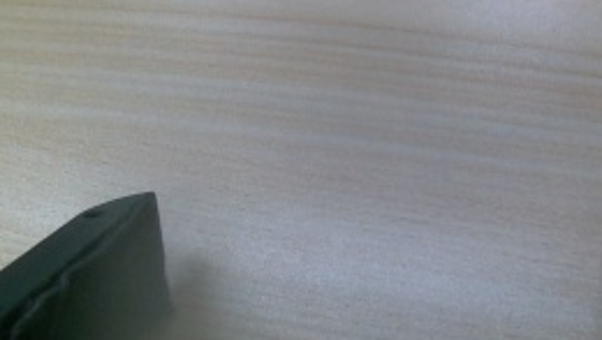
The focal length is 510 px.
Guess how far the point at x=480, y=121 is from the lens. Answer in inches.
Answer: 4.5
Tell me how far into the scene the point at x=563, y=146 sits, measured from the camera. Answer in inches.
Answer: 4.3
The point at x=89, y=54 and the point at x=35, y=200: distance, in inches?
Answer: 1.6
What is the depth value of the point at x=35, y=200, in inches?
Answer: 4.6
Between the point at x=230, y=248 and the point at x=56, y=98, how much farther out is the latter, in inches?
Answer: 0.9
